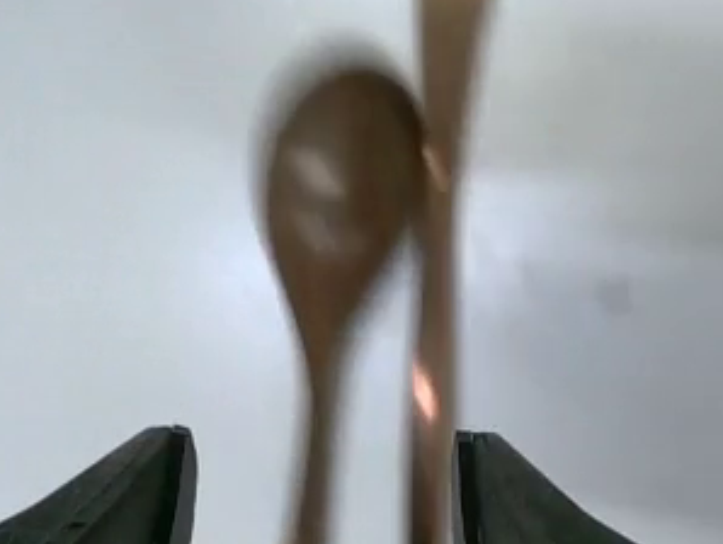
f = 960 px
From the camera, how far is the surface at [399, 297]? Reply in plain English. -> 7.9 inches, roughly.
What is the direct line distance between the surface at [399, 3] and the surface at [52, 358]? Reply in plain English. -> 5.1 inches
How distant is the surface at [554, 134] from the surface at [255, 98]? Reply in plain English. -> Close to 2.4 inches.
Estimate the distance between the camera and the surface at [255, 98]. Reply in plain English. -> Maybe 7.7 inches.
